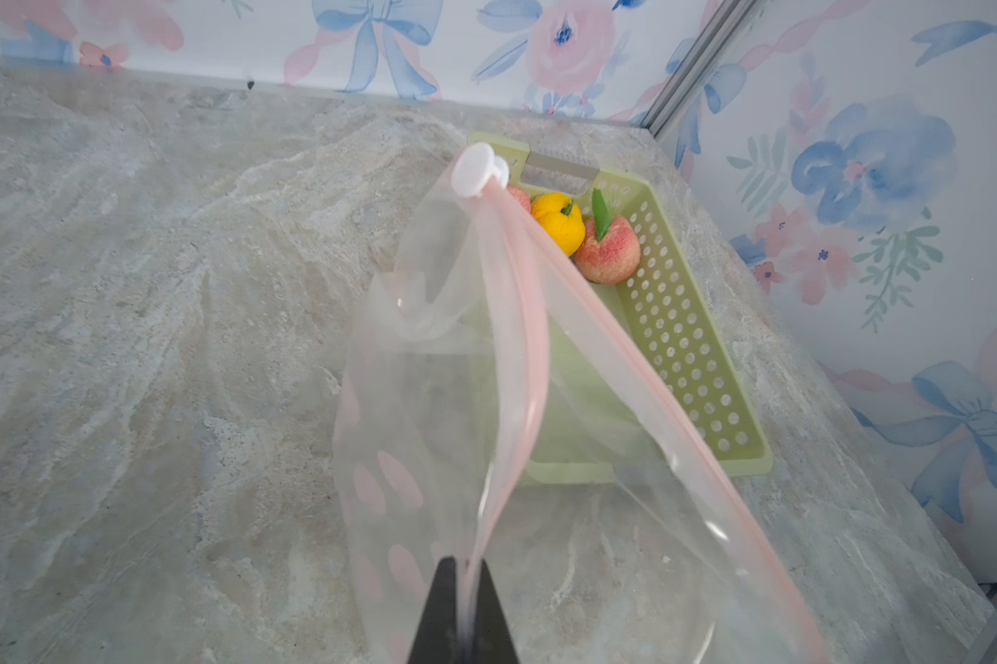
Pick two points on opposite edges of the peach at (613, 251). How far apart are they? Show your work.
True span ≈ 5.9 cm
Edges: (584, 241), (639, 260)
Span in the image = √((639 − 584)² + (260 − 241)²) = 58 px
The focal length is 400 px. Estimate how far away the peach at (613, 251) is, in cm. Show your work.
Distance from the camera = focal length × true span ÷ span in the image = 400 × 5.9 ÷ 58 = 40.7 cm
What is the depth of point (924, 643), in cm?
36.8
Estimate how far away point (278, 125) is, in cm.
40.7
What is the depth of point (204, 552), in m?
0.23
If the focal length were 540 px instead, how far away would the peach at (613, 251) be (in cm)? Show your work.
Distance from the camera = focal length × true span ÷ span in the image = 540 × 5.9 ÷ 58 = 54.9 cm
